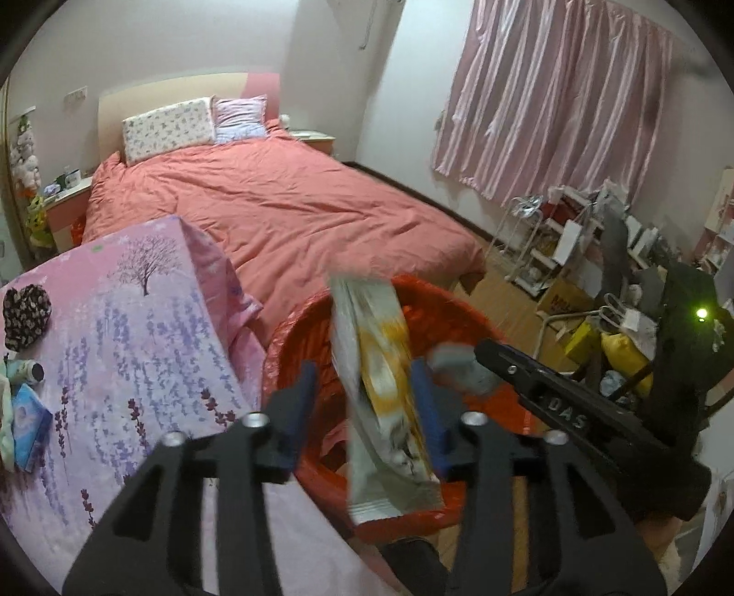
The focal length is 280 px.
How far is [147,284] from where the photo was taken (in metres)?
0.24

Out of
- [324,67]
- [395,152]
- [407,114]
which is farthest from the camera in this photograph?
[395,152]

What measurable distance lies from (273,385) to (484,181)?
234.4 cm

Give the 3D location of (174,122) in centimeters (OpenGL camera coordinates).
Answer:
(-127.6, 118.1, -126.8)

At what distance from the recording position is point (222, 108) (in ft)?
4.96

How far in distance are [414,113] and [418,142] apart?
31.6 centimetres

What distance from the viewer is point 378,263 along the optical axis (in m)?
0.80

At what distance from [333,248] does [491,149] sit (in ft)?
6.05

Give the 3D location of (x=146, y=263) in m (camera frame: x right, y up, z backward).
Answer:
(-0.269, 0.044, -0.267)

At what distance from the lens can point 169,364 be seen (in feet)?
0.62

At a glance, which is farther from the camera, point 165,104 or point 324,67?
point 324,67

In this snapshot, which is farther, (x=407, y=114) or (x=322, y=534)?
(x=407, y=114)

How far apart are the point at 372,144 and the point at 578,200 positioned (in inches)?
85.85

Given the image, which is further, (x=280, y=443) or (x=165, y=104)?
(x=165, y=104)

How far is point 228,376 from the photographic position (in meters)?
0.20

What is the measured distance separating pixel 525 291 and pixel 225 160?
213.3cm

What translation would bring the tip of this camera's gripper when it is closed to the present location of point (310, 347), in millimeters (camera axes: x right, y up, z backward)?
(-63, -20, -186)

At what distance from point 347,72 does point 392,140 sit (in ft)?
2.88

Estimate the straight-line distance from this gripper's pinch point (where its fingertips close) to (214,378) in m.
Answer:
0.14

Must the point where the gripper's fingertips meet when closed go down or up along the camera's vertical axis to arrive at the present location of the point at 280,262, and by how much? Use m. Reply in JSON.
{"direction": "up", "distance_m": 0.133}

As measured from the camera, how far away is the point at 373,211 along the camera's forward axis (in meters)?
1.07

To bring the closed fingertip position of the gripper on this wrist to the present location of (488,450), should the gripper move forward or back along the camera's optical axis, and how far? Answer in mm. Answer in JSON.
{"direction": "back", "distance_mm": 70}

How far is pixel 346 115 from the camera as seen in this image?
8.150ft

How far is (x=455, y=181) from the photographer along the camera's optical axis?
7.545 ft

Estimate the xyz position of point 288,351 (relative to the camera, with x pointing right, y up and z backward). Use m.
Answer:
(-0.074, -0.051, -0.263)

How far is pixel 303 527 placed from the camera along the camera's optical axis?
0.13 meters

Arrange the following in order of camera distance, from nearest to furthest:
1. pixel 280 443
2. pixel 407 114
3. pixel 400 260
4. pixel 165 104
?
1. pixel 280 443
2. pixel 400 260
3. pixel 165 104
4. pixel 407 114
